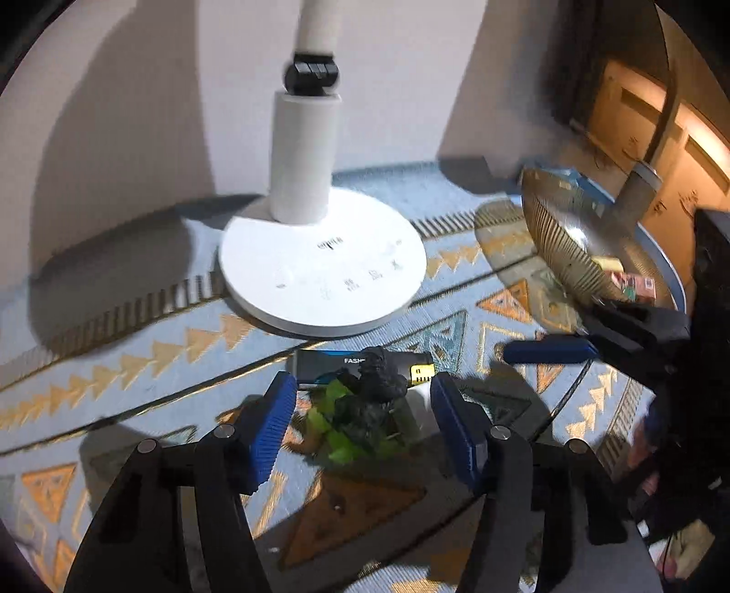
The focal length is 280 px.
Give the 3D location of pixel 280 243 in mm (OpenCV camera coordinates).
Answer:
(-58, -44, 193)

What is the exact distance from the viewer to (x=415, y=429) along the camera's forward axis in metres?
0.12

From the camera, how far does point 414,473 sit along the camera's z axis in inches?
5.04

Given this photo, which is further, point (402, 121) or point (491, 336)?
point (402, 121)

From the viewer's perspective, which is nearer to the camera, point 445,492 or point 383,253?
point 445,492

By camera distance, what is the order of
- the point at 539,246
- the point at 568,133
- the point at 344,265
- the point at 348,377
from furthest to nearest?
the point at 568,133 → the point at 539,246 → the point at 344,265 → the point at 348,377

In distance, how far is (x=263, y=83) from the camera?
16.6 cm

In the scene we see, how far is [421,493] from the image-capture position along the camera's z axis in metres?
0.12

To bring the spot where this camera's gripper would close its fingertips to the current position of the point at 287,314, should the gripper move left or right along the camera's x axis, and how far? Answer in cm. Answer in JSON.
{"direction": "left", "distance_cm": 4.3}

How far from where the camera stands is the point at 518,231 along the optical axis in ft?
1.01

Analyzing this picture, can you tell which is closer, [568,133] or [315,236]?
[315,236]

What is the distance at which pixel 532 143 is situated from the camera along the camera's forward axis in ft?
1.24

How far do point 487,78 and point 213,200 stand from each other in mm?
357

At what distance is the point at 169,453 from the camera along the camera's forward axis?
0.199 ft

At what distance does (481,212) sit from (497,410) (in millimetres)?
248

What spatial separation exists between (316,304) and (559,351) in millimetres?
140

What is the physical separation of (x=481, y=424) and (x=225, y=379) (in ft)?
0.43

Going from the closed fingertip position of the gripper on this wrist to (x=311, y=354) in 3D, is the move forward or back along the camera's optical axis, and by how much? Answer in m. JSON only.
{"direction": "forward", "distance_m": 0.022}

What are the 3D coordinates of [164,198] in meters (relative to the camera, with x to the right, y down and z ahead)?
(-0.178, -0.097, 0.196)

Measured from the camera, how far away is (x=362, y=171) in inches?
11.39

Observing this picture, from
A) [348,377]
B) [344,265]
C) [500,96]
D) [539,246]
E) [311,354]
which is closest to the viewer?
[348,377]

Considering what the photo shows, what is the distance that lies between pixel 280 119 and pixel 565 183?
0.38 m

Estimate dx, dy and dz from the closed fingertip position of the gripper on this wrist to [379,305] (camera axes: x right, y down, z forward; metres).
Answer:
(0.011, -0.034, 0.044)

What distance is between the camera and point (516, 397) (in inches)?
6.51

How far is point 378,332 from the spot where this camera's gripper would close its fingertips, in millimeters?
55

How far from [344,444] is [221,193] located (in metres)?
0.24

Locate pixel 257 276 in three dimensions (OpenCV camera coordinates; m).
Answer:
(-0.066, -0.018, 0.171)
